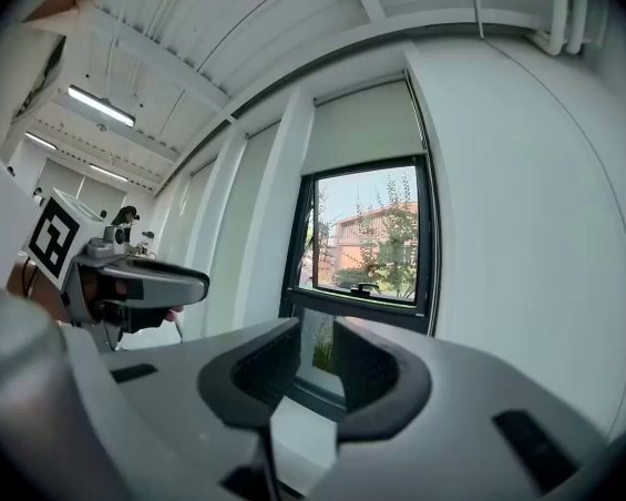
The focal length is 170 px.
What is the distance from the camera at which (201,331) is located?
4.254 ft

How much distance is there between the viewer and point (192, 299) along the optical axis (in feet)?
0.483

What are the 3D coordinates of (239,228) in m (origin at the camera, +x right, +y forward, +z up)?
(-0.590, 1.278, 0.168)

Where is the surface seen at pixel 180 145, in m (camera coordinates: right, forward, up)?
(-2.247, 2.048, 1.696)

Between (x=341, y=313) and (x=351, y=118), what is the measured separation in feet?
3.826

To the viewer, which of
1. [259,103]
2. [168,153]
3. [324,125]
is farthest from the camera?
[168,153]

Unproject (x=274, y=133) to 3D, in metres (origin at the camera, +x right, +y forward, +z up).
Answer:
(-0.371, 1.332, 1.089)

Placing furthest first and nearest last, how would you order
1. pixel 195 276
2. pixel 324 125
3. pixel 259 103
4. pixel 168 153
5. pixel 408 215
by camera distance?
1. pixel 168 153
2. pixel 259 103
3. pixel 324 125
4. pixel 408 215
5. pixel 195 276

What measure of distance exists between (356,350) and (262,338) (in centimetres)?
5.2

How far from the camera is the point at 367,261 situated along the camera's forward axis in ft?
3.143

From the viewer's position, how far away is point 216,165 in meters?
1.430

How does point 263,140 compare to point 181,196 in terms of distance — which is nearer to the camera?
point 263,140

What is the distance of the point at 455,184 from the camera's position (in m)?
0.378

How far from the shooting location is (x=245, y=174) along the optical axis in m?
1.418

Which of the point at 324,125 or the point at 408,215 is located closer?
the point at 408,215

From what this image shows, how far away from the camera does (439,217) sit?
575 millimetres

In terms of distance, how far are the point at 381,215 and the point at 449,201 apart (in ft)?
1.680

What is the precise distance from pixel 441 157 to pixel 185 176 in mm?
3582

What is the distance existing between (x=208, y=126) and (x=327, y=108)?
154.9 cm

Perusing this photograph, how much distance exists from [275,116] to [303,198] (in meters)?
1.056

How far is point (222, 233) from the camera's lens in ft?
4.632

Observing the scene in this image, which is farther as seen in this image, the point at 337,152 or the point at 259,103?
the point at 259,103

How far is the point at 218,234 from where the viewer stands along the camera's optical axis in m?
1.439
